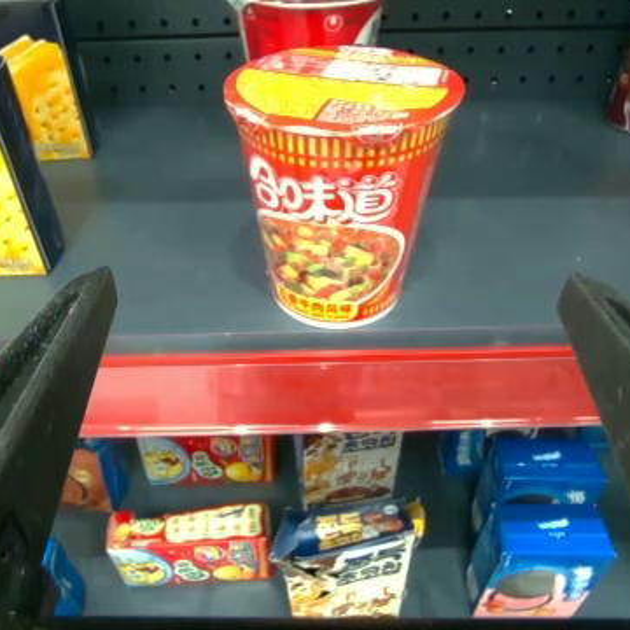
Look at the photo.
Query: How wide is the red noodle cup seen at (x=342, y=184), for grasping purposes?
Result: approx. 2.8in
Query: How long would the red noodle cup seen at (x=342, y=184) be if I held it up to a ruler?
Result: approx. 4.3in
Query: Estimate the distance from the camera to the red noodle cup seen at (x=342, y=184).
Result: approx. 7.9in
